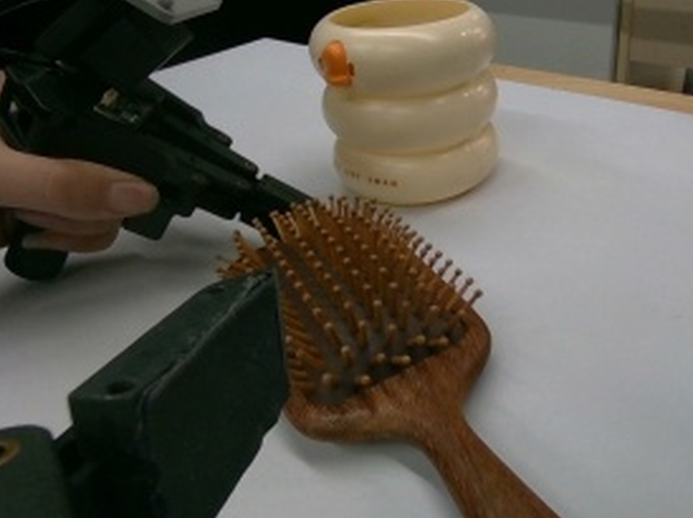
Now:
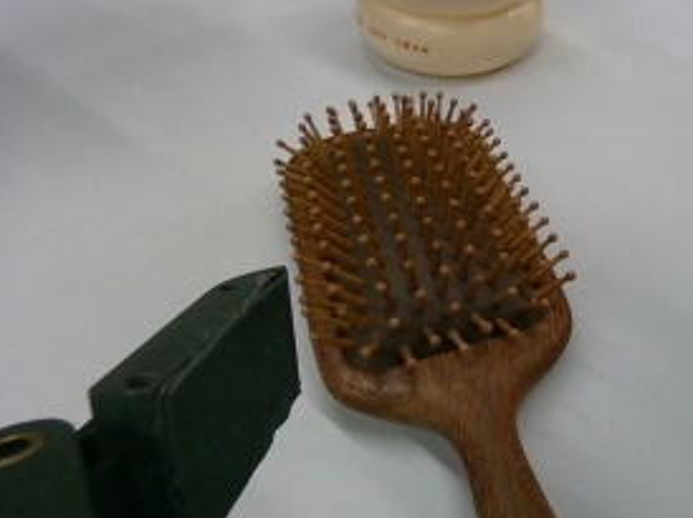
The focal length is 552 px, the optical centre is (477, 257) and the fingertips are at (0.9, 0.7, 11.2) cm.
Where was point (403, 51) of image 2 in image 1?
[375, 187]
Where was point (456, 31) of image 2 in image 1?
[420, 165]
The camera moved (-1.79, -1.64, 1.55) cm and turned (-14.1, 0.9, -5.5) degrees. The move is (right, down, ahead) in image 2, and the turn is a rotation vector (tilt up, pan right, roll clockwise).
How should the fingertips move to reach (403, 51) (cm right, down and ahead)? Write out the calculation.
Match in image 1: (375, 187)
Lens distortion: small
With the camera's turn undone = (375, 187) rotated by (14.1, -0.9, 5.5) degrees = (373, 30)
Disparity in x = 373 - 403 = -30 px
Pixels from centre = 373 - 477 = -104 px
Depth = (focal length · move right - pixels from centre · move ahead) / disparity = (552 · (-1.79) - (-104) · 1.55) / (-30) = (-988.08 - (-161.2)) / (-30) = -826.88 / (-30) = 27.6 cm
Right of the camera = (x - centre x) · depth / focal length = (403 - 477) · 27.6 / 552 = -3.7 cm
Down from the camera = (y - centre y) · depth / focal length = (51 - 257) · 27.6 / 552 = -10.3 cm
Offset = (right, down, depth) - fingertips = (-3.7, -10.3, 27.6) - (0.9, 0.7, 11.2) = (-4.6, -11.0, 16.4) cm
Would the fingertips close on that exact spot? no
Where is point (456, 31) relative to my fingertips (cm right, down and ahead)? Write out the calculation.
Match in image 1: (420, 165)
Lens distortion: small
With the camera's turn undone = (420, 165) rotated by (14.1, -0.9, 5.5) degrees = (423, 10)
Disparity in x = 423 - 456 = -33 px
Pixels from centre = 423 - 477 = -54 px
Depth = (focal length · move right - pixels from centre · move ahead) / disparity = (552 · (-1.79) - (-54) · 1.55) / (-33) = (-988.08 - (-83.7)) / (-33) = -904.38 / (-33) = 27.4 cm
Right of the camera = (x - centre x) · depth / focal length = (456 - 477) · 27.4 / 552 = -1.0 cm
Down from the camera = (y - centre y) · depth / focal length = (31 - 257) · 27.4 / 552 = -11.2 cm
Offset = (right, down, depth) - fingertips = (-1.0, -11.2, 27.4) - (0.9, 0.7, 11.2) = (-1.9, -11.9, 16.2) cm
Would the fingertips close on that exact spot? no
